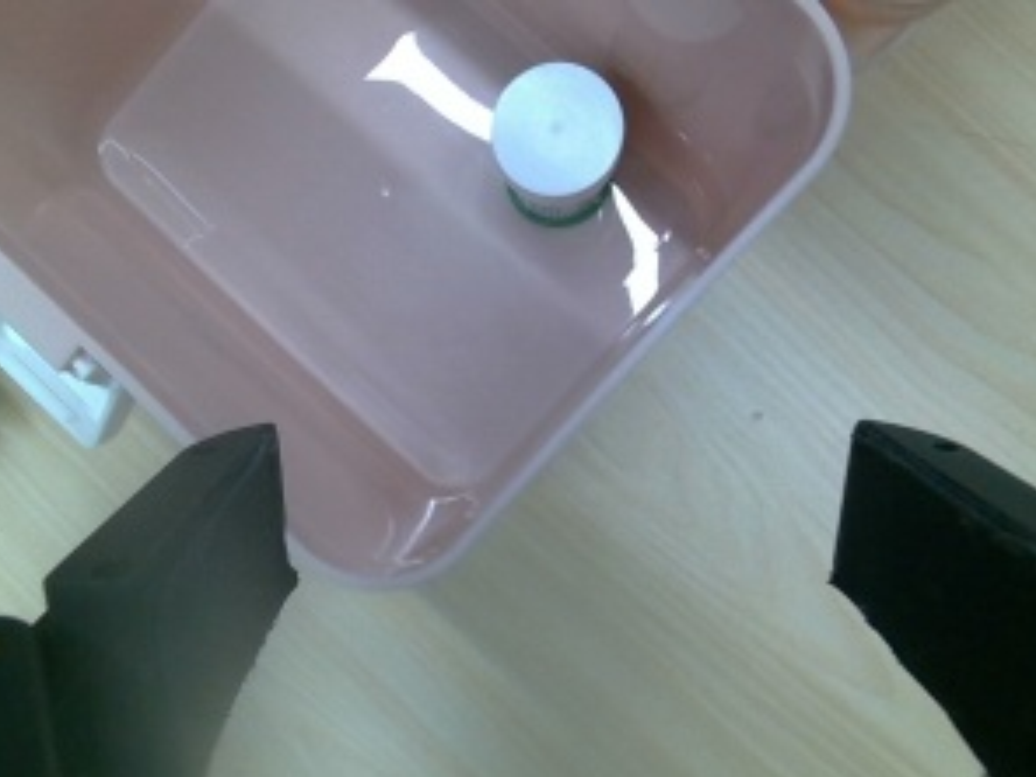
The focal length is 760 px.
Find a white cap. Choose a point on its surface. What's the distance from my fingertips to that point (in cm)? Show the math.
Where the fingertips would meet: at (556, 463), depth ≈ 11.2 cm
White cap: at (554, 113), depth ≈ 22.7 cm
Ahead = object depth - fingertip depth = 22.7 - 11.2 = 11.5 cm
Right of the fingertips ≈ 0.9 cm
Down from the fingertips ≈ -9.8 cm
Distance = √(ahead² + right² + down²) = √(11.5² + 0.9² + (-9.8)²) = 15.1 cm
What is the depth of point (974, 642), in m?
0.073
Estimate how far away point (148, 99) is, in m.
0.296
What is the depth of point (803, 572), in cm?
28.0
